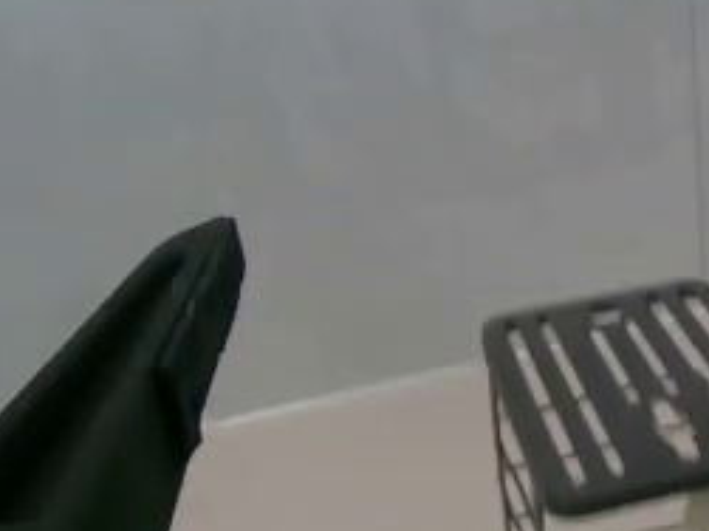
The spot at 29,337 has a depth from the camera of 797 mm.
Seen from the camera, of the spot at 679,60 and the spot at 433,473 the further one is the spot at 679,60.
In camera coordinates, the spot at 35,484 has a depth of 91 mm.
